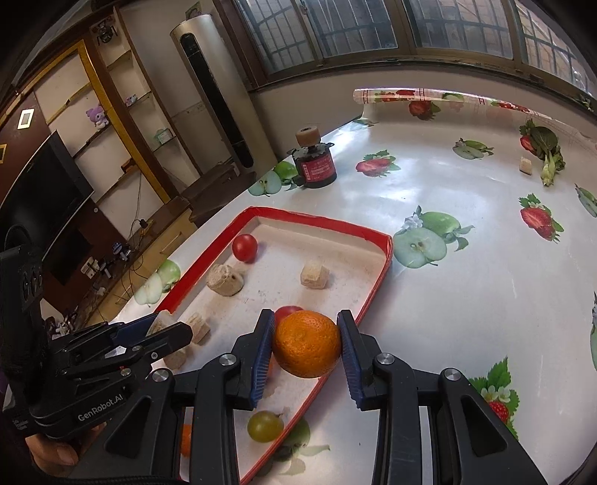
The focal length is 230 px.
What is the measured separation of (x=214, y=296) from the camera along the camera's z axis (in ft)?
0.85

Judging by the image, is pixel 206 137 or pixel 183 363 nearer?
pixel 183 363

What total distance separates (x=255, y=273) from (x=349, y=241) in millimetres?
111

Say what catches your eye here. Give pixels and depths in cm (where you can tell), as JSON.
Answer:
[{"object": "red-rimmed tray", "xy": [317, 220], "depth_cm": 25.0}, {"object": "green grape", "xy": [266, 426], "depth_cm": 13.0}, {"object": "red label", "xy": [317, 168], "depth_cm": 32.0}, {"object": "leafy green vegetable", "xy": [547, 157]}]

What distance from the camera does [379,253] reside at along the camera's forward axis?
0.22 m

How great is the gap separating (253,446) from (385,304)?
16.9 centimetres

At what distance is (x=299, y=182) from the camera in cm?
34.4

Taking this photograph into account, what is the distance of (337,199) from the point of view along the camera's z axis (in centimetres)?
31.1

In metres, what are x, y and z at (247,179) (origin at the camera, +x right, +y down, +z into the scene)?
(-0.312, -0.423, 1.175)

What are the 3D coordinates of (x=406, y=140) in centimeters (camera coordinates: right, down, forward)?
(19.9, -22.6, 37.3)

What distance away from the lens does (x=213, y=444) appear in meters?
0.04

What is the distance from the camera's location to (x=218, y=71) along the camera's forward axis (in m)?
1.23

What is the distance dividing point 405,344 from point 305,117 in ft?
5.97

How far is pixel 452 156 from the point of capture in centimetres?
30.0

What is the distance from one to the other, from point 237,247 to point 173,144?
1909 millimetres

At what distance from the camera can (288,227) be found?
0.29 metres

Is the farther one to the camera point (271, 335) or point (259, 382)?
point (271, 335)

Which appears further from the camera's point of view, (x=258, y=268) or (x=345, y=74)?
(x=345, y=74)
